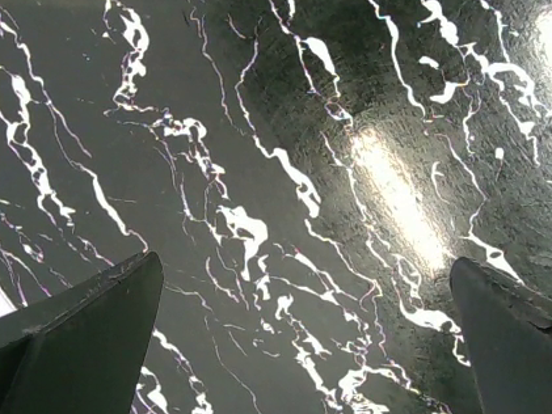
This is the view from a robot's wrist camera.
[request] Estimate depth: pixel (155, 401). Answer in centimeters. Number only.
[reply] 44.9
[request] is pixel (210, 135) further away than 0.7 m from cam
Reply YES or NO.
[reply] NO
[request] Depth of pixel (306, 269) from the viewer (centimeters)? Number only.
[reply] 36.0
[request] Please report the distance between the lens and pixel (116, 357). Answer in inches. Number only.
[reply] 4.7
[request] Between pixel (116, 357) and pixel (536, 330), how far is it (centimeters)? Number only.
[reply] 8.9
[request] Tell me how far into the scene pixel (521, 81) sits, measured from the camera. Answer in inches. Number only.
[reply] 10.9
